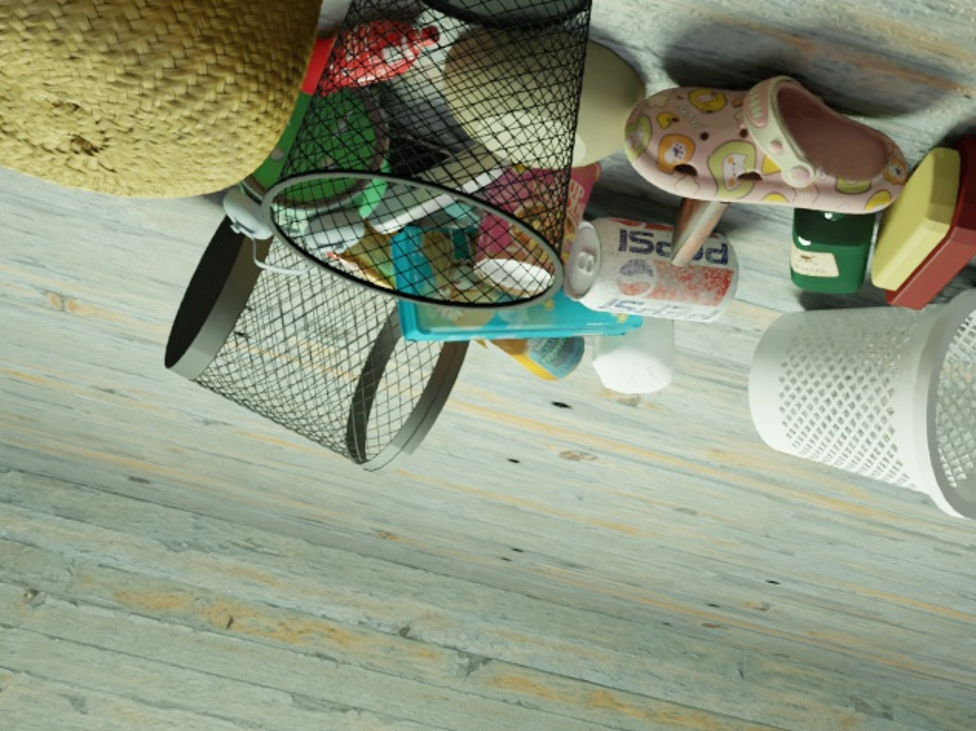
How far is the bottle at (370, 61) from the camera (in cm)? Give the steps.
Edge pixels: (307, 68), (440, 35)
Physical size ≈ 9.9 cm
Size in pixels = √((440 − 307)² + (68 − 35)²) = 137 px
Focal length ≈ 1410 px
Depth = focal length × physical size ÷ size in pixels = 1410 × 9.9 ÷ 137 = 101.9 cm
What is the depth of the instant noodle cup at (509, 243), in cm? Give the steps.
Edge pixels: (531, 170), (531, 298)
Physical size ≈ 10.4 cm
Size in pixels = 298 − 170 = 128 px
Depth = focal length × physical size ÷ size in pixels = 1410 × 10.4 ÷ 128 = 114.6 cm
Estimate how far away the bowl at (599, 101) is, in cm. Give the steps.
Edge pixels: (442, 79), (642, 97)
Physical size ≈ 14.8 cm
Size in pixels = √((642 − 442)² + (97 − 79)²) = 201 px
Depth = focal length × physical size ÷ size in pixels = 1410 × 14.8 ÷ 201 = 103.8 cm
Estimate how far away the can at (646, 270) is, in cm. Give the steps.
Edge pixels: (566, 261), (737, 283)
Physical size ≈ 14.5 cm
Size in pixels = √((737 − 566)² + (283 − 261)²) = 172 px
Depth = focal length × physical size ÷ size in pixels = 1410 × 14.5 ÷ 172 = 118.9 cm
